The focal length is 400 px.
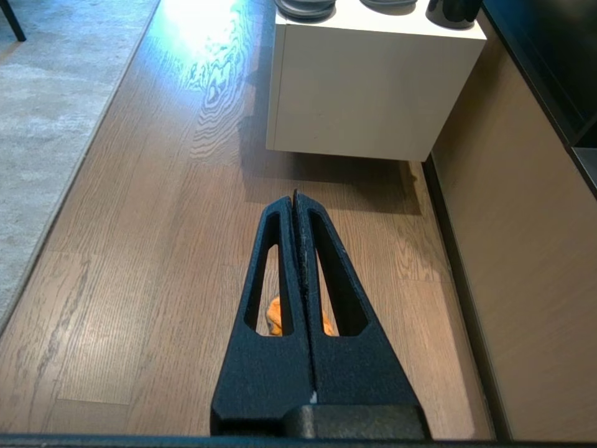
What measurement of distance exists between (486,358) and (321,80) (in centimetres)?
61.4

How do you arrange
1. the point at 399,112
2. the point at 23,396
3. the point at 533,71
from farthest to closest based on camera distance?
the point at 399,112, the point at 533,71, the point at 23,396

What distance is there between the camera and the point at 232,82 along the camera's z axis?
1258 mm

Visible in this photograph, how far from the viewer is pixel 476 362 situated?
2.608 ft

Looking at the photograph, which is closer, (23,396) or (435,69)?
(23,396)

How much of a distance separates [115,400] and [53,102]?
896 millimetres

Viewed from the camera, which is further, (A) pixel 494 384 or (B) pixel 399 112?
(B) pixel 399 112

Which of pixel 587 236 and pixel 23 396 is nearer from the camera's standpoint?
pixel 587 236

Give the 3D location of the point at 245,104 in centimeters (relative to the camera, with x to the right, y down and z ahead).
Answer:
(-16.9, -36.8, 120.3)

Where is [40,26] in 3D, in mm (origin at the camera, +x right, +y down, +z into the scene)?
(-937, -718, 1330)

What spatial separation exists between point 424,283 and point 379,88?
1.400 ft

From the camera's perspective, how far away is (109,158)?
3.244ft

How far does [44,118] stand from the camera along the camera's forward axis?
1.043 metres

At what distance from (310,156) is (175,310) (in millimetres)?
563

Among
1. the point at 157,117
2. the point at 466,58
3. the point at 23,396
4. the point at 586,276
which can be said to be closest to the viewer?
the point at 586,276

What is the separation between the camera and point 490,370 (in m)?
0.745

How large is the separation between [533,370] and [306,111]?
0.620 m

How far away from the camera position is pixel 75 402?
0.639 meters

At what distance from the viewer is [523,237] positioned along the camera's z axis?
0.695 meters

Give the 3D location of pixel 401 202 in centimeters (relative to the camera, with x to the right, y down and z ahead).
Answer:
(25.6, -5.6, 104.2)

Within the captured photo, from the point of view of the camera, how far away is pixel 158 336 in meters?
0.729

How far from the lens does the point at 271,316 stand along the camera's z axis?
77.8cm

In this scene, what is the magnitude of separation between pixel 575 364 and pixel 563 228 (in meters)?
0.189
